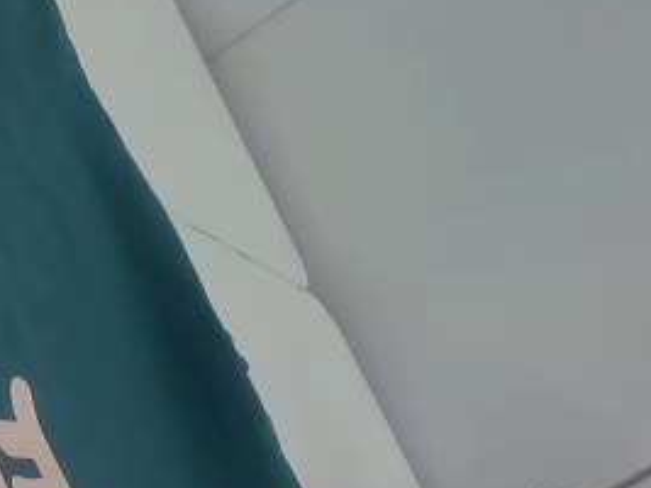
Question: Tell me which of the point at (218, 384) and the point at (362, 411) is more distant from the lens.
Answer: the point at (362, 411)

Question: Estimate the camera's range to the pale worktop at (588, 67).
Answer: 0.912 m

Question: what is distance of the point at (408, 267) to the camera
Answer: 0.923 m

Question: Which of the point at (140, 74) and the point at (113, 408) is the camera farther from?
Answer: the point at (140, 74)

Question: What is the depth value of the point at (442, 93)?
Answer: 0.940 m

